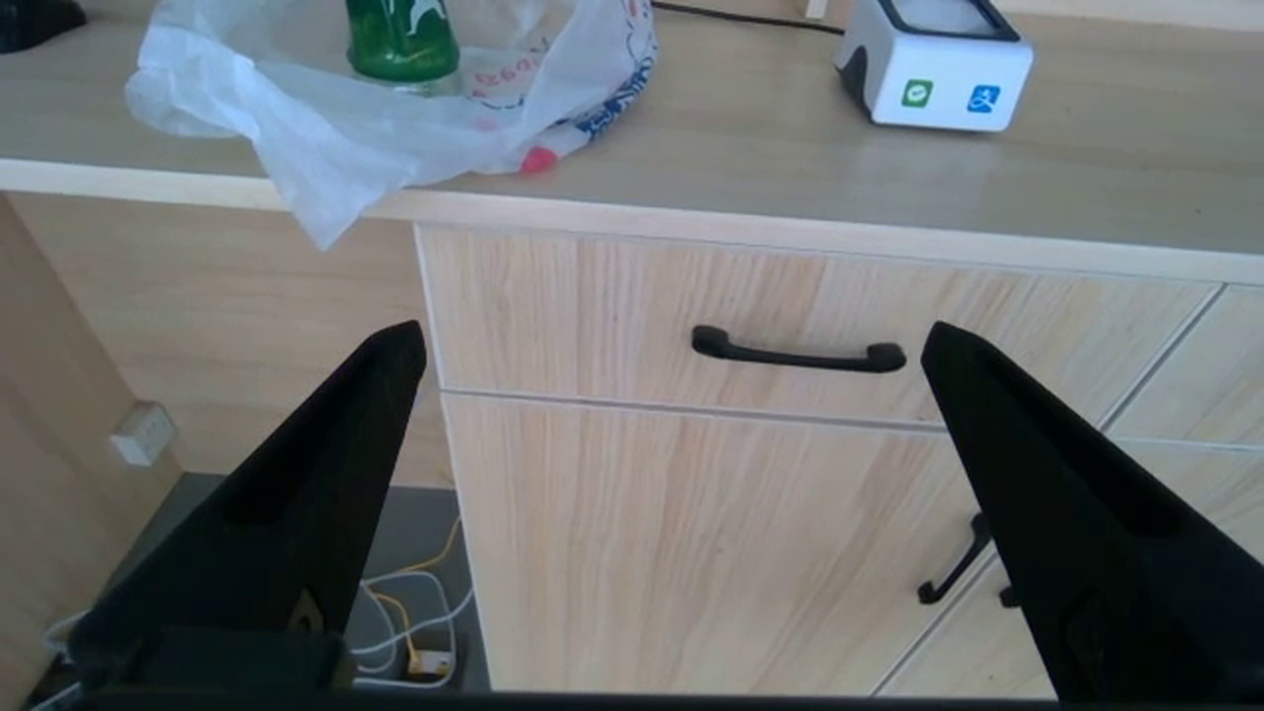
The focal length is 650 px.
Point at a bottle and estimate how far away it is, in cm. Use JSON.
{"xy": [405, 50], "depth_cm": 37.9}
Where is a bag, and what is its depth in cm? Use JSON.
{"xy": [243, 76], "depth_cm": 26.3}
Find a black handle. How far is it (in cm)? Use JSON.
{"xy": [883, 358], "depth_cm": 38.6}
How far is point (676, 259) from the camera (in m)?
0.354
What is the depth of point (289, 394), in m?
1.096
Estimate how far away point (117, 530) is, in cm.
111.1
